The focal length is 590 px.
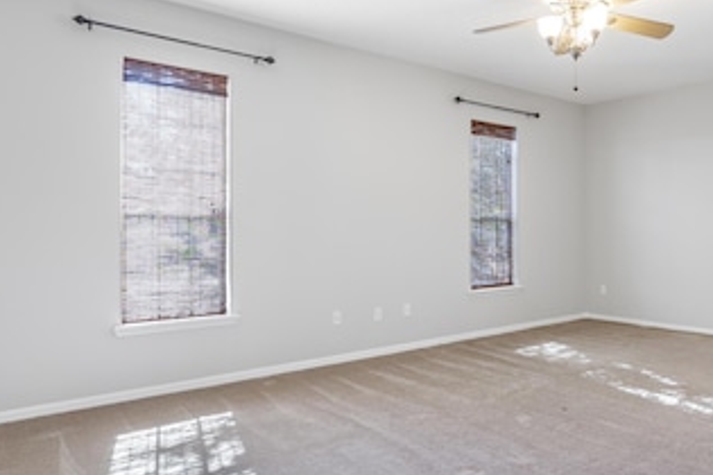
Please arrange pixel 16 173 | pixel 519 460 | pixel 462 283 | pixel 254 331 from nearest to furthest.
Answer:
pixel 519 460
pixel 16 173
pixel 254 331
pixel 462 283

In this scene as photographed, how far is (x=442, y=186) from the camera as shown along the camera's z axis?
6.02 m

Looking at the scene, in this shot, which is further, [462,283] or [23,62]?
[462,283]

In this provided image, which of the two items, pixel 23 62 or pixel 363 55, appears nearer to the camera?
pixel 23 62

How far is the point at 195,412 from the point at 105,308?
97 centimetres

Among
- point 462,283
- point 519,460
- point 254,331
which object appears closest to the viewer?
point 519,460

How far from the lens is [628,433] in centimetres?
325

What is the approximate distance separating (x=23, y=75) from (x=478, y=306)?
4381 millimetres

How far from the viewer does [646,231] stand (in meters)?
6.51

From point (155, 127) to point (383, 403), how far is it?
2.60 m

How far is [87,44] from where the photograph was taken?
439 centimetres

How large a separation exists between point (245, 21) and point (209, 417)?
301 centimetres

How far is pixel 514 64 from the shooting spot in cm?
559

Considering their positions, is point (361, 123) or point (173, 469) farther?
point (361, 123)

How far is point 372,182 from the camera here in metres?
5.59

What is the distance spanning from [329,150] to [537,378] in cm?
266

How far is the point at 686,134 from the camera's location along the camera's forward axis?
19.8 feet

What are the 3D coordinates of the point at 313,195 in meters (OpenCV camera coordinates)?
(-0.31, -0.37, 5.27)

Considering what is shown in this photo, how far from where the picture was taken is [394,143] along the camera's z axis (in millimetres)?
5713

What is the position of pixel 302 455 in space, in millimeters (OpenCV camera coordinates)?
(-246, 1169, 3303)

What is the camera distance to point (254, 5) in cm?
456

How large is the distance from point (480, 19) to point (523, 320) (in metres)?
3.63

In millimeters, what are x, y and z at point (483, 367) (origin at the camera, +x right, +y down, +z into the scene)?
(1129, 1120, 4953)
